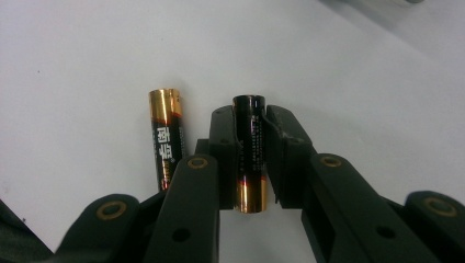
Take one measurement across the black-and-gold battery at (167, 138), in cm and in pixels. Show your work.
True size ≈ 1.3 cm
Edge pixels: (154, 140), (183, 137)
Size in pixels = sqrt((183 - 154)^2 + (140 - 137)^2) = 29 px
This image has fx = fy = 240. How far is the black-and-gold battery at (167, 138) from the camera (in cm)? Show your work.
Distance from the camera = focal length * true size / size in pixels = 240 * 1.3 / 29 = 10.8 cm
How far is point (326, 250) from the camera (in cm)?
6.4
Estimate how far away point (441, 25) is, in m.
0.102
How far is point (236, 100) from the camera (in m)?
0.095
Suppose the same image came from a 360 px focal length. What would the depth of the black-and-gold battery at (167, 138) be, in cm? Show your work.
Distance from the camera = focal length * true size / size in pixels = 360 * 1.3 / 29 = 16.1 cm
